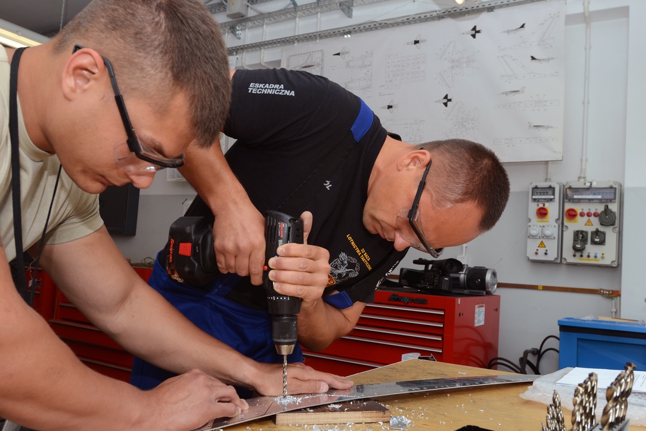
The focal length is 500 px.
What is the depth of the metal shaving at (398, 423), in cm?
104.9
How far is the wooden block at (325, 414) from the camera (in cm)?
104.5
